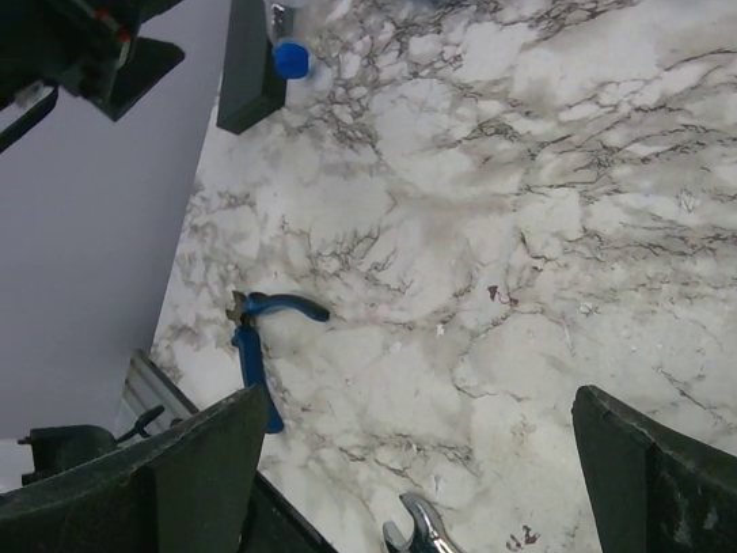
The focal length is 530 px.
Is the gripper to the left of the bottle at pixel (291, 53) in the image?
no
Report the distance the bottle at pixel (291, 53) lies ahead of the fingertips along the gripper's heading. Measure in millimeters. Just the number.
410
